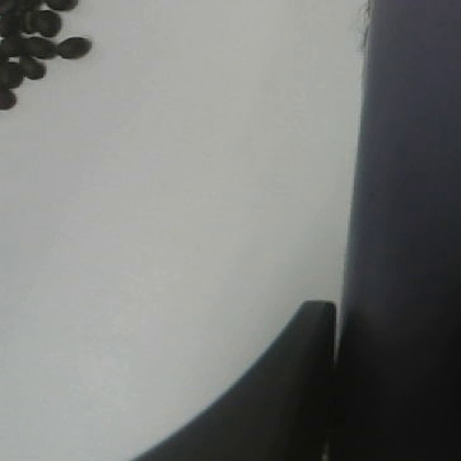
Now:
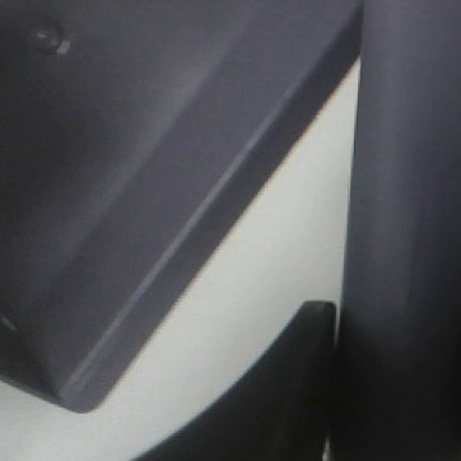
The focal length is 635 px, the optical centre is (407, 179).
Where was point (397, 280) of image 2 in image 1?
moved
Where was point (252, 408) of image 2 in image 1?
on the gripper
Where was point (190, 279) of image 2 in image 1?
out of view
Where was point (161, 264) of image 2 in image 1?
out of view
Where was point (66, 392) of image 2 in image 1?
out of view
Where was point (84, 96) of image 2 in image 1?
out of view
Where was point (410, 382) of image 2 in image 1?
moved
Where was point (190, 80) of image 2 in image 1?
out of view
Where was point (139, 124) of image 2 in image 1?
out of view
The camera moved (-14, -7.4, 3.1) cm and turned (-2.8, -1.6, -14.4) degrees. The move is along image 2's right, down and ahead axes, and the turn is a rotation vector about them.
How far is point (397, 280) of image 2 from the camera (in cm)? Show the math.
In image 1: it moved, so can't triangulate
Depth by eye ≈ 10.4 cm
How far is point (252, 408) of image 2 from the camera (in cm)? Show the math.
In image 1: it moves with the camera, so can't triangulate
Depth by eye ≈ 8.0 cm
